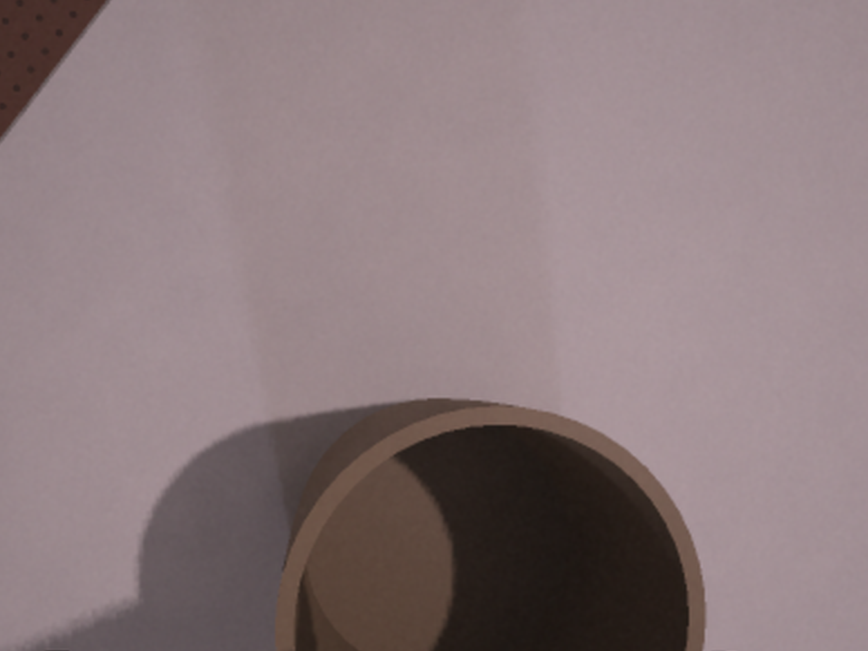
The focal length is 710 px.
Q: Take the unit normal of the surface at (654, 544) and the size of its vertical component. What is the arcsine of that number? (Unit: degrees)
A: 0°
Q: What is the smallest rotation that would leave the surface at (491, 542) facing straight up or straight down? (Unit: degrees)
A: 0°
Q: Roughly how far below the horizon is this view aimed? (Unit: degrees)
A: 80°
